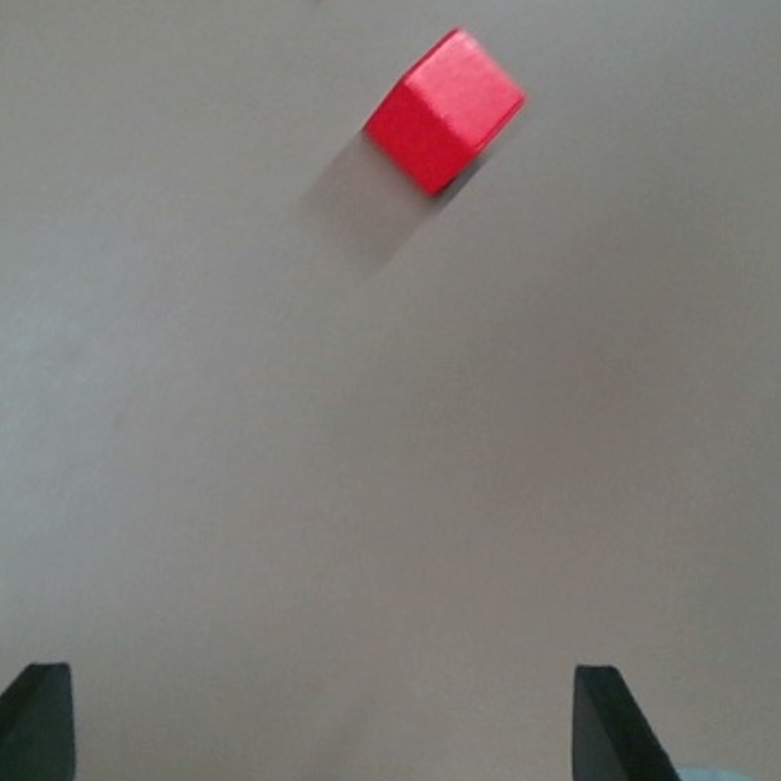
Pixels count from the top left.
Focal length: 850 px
Prompt: Give the depth of the red block seen at (455, 97) relative to the camera. [cm] Round it. Just the number.
Response: 40

Prompt: Please work out how wide the red block seen at (455, 97) is. [cm] Round it. Just the number.
Response: 7

